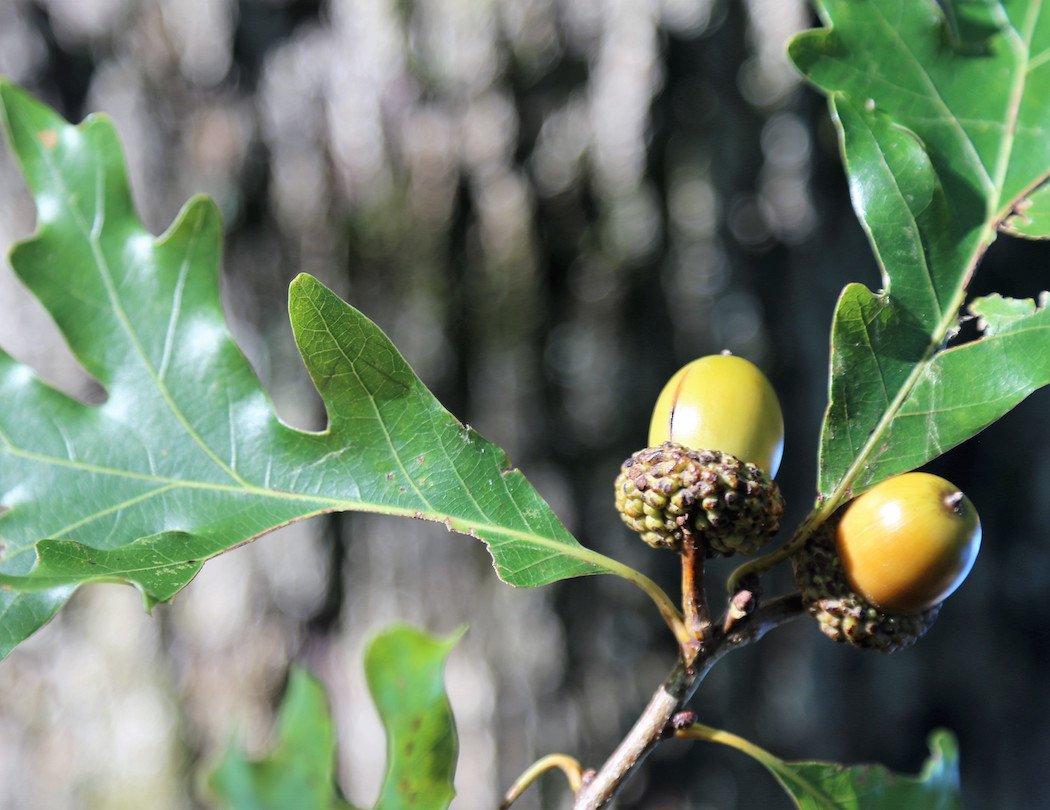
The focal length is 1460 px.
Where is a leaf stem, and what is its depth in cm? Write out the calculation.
Position in the image: (729, 742)
Endpoints: (677, 729), (782, 762)
Span in the image = sqrt((782 - 677)**2 + (762 - 729)**2) = 110 px
Physical span ~ 1.3 cm
Depth = focal length * physical span / span in the image = 1460 * 1.3 / 110 = 17.3 cm
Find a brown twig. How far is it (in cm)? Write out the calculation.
Position in the image: (694, 596)
Endpoints: (688, 528), (696, 656)
Span in the image = sqrt((696 - 688)**2 + (656 - 528)**2) = 128 px
Physical span ~ 1.4 cm
Depth = focal length * physical span / span in the image = 1460 * 1.4 / 128 = 16.0 cm
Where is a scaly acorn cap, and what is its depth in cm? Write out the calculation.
Position in the image: (697, 499)
Endpoints: (615, 484), (781, 514)
Span in the image = sqrt((781 - 615)**2 + (514 - 484)**2) = 169 px
Physical span ~ 2.0 cm
Depth = focal length * physical span / span in the image = 1460 * 2.0 / 169 = 17.3 cm
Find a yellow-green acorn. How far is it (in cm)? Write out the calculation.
Position in the image: (708, 460)
Endpoints: (680, 546), (737, 357)
Span in the image = sqrt((737 - 680)**2 + (546 - 357)**2) = 197 px
Physical span ~ 2.4 cm
Depth = focal length * physical span / span in the image = 1460 * 2.4 / 197 = 17.8 cm
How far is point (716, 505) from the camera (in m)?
0.167
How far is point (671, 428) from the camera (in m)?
0.180
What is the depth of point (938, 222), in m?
0.178
